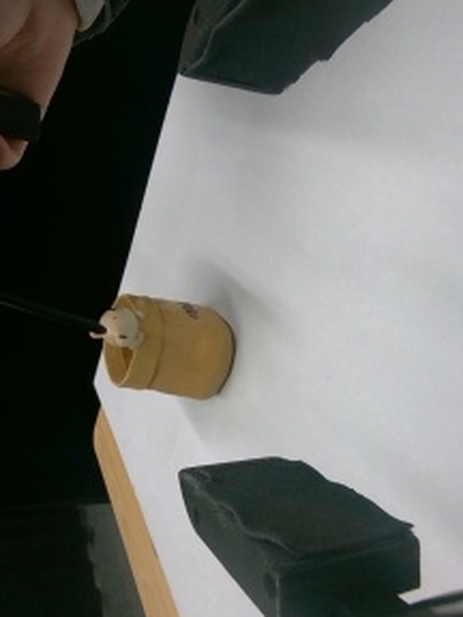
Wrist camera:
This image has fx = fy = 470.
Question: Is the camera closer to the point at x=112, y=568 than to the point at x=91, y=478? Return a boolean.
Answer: False

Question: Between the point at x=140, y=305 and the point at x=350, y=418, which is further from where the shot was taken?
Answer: The point at x=140, y=305.

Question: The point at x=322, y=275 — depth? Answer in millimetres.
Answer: About 291 millimeters.

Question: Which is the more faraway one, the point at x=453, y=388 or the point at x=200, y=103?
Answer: The point at x=200, y=103.

